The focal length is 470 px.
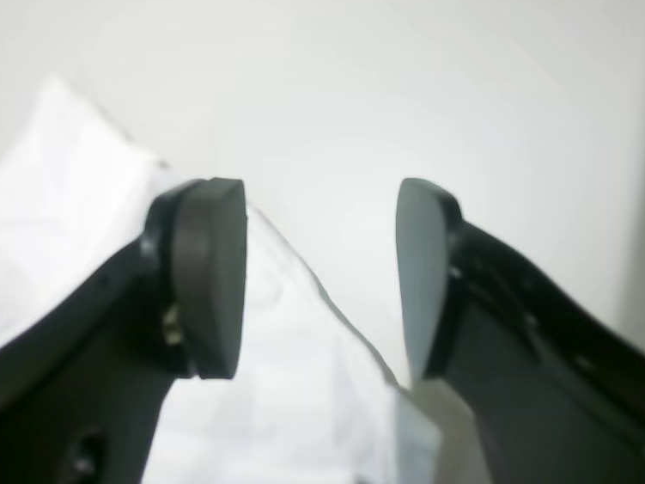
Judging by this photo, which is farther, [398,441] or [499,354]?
[398,441]

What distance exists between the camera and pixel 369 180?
26.4cm

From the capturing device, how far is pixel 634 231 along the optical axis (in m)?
0.210

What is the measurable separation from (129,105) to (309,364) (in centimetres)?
22.9

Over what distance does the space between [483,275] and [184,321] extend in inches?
2.10

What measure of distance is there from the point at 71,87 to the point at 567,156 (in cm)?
35.4

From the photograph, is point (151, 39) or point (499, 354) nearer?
point (499, 354)

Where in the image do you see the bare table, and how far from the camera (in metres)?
[483, 56], 0.254 metres

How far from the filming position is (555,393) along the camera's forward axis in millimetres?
60

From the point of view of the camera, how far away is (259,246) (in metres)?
0.282

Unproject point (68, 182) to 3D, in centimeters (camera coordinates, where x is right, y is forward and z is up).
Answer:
(-18.4, 35.1, 4.3)

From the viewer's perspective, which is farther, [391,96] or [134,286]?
[391,96]

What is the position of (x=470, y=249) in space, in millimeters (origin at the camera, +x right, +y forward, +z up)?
(27, 84, -1)

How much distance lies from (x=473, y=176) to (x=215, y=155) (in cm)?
16.3

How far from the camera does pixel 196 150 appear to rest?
31.5 centimetres

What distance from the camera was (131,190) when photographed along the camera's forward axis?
32.8 cm

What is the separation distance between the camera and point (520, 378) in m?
0.069

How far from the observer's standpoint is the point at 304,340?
26.0 centimetres
